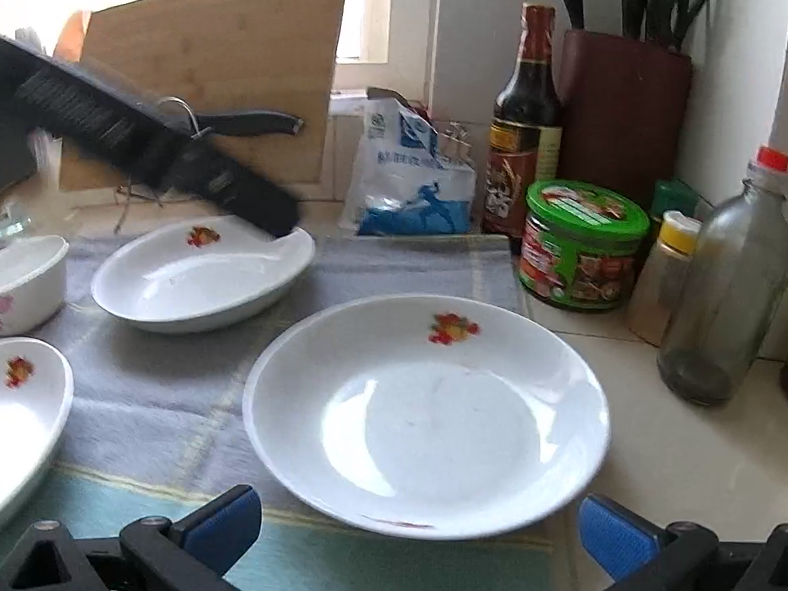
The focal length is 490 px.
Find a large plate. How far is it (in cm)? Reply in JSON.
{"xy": [406, 416], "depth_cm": 26.5}
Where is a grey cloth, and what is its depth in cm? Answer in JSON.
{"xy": [157, 419], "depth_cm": 25.0}
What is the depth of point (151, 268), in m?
0.38
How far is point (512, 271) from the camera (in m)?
0.43
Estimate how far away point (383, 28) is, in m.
0.54
